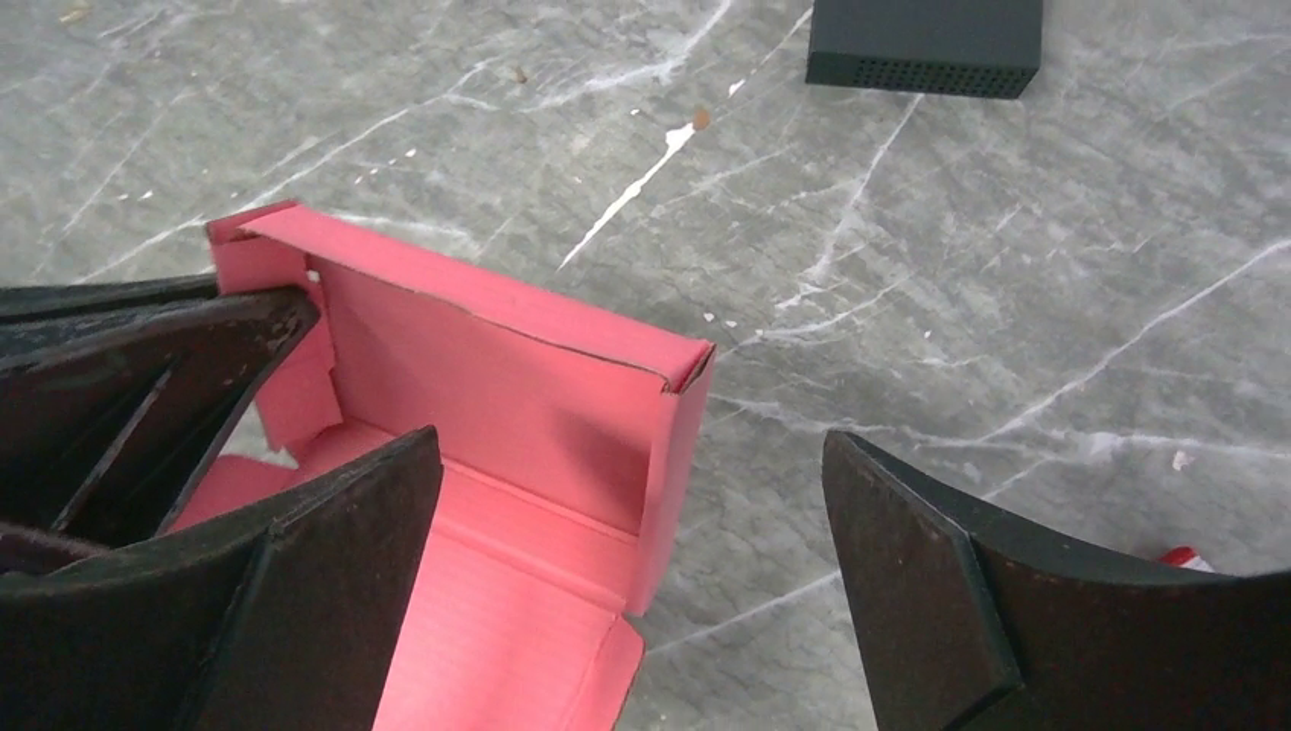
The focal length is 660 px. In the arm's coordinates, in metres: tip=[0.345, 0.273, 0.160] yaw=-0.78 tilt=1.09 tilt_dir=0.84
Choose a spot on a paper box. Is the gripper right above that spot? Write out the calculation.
Paper box: at (557, 389)
Where the gripper would land: (648, 456)
Gap right in the image ≈ -0.025 m
Gap up in the image ≈ 0.018 m
Image right, in the arm's axes = (cos(yaw), sin(yaw)) = (cos(-0.78), sin(-0.78)) = (0.711, -0.703)
Image up, in the arm's axes = (-sin(yaw), cos(yaw)) = (0.703, 0.711)
Move = gap right · image right + gap up · image up = -0.025 · (0.711, -0.703) + 0.018 · (0.703, 0.711) = (-0.005, 0.030) m
Goal = tip + move = (0.345, 0.273) + (-0.005, 0.030) = (0.340, 0.303) m
Distance to move = √((-0.005)² + 0.030²) = 0.030 m
Lined up (within 0.02 m)? 0.030 ≥ 0.02, so no
